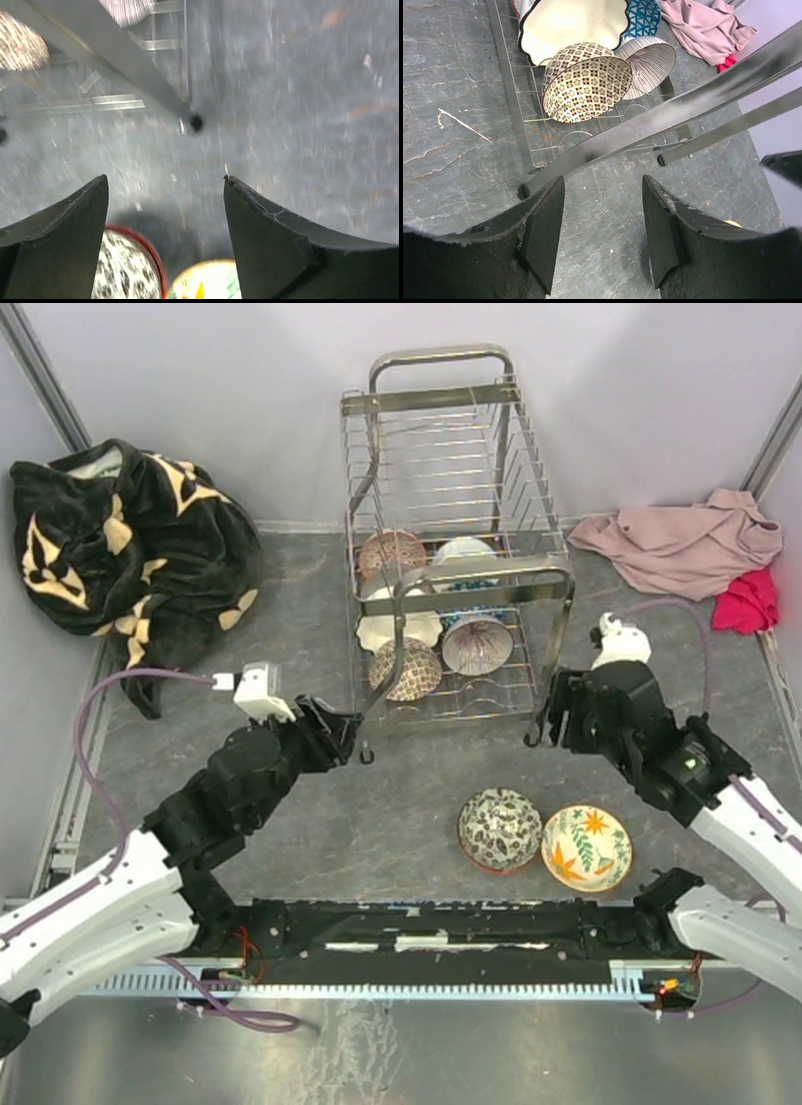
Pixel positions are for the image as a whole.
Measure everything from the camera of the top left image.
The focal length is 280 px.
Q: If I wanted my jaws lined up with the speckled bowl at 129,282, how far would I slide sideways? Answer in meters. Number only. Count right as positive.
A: -0.035
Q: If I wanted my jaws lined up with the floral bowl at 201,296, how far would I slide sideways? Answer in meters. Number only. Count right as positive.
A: +0.037
